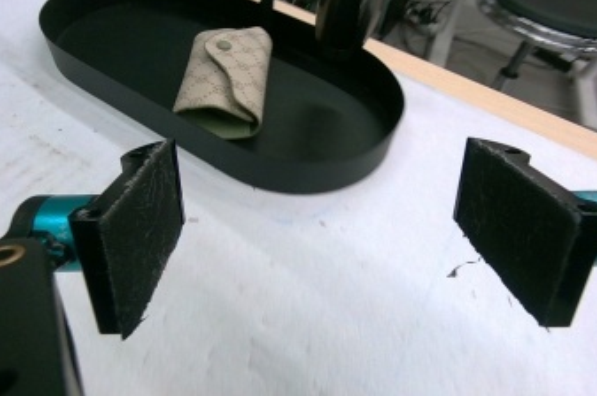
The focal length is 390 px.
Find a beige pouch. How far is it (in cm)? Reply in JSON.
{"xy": [218, 101], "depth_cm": 24.7}
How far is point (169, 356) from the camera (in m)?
0.171
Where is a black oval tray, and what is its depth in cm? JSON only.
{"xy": [123, 20], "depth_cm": 34.9}
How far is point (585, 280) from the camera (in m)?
0.076
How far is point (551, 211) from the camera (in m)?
0.078
